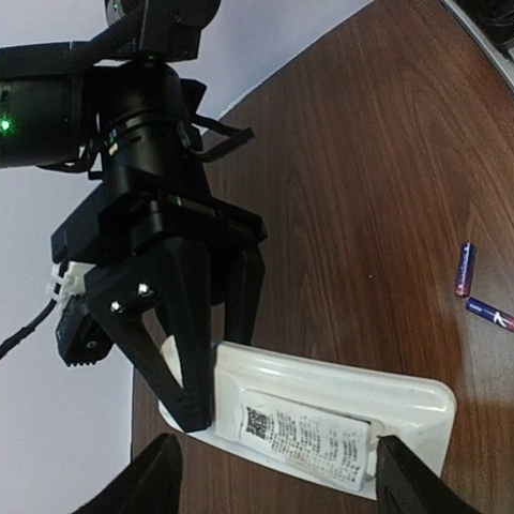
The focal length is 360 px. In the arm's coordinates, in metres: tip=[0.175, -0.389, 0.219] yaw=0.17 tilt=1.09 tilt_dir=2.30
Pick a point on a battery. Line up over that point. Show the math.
Battery: at (465, 272)
Where the gripper would land: (336, 448)
Offset right in the image ~ 0.011 m
Offset up in the image ~ 0.115 m
Image right, in the arm's axes = (cos(yaw), sin(yaw)) = (cos(0.17), sin(0.17)) = (0.986, 0.169)
Image up, in the arm's axes = (-sin(yaw), cos(yaw)) = (-0.169, 0.986)
Move = offset right * image right + offset up * image up = 0.011 * (0.986, 0.169) + 0.115 * (-0.169, 0.986) = (-0.009, 0.115) m
New position = tip + move = (0.175, -0.389) + (-0.009, 0.115) = (0.166, -0.274) m
Distance to move = sqrt((-0.009)**2 + 0.115**2) = 0.115 m
Lined up before the move (within 0.02 m)? 0.115 >= 0.02, so no
